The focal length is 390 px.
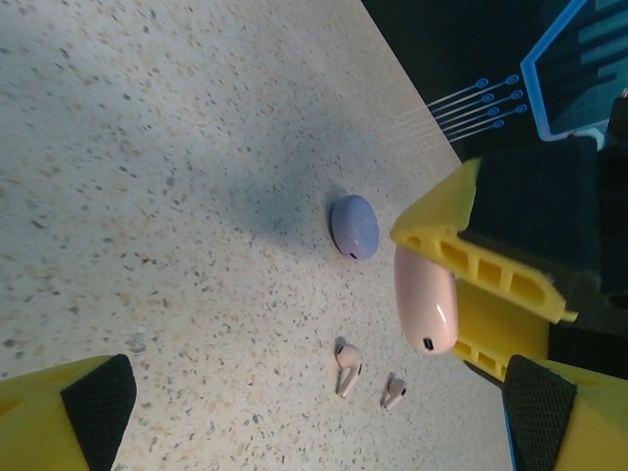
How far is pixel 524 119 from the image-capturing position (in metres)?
0.647

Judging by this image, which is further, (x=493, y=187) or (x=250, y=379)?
(x=250, y=379)

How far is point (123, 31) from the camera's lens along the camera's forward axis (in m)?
0.170

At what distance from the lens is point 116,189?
0.151 metres

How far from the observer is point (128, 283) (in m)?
0.147

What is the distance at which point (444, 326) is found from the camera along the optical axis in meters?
0.138

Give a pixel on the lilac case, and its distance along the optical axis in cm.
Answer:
(355,226), 27.6 cm

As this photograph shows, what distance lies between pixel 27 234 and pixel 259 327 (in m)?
0.111

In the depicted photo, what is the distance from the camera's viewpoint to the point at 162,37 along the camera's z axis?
0.616ft

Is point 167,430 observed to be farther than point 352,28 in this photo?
No

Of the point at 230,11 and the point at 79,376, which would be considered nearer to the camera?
the point at 79,376

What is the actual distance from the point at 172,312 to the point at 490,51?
553 millimetres

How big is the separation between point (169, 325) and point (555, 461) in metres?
0.135

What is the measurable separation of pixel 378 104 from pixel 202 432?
0.372 m

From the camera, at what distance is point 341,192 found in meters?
0.310

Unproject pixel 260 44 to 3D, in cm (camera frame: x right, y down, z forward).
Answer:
(-3.6, -12.8, 25.9)

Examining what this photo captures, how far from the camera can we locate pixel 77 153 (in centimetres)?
14.2

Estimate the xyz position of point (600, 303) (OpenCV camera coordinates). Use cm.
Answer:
(7.4, 1.8, 10.0)

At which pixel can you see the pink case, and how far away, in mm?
(425,299), 136 mm
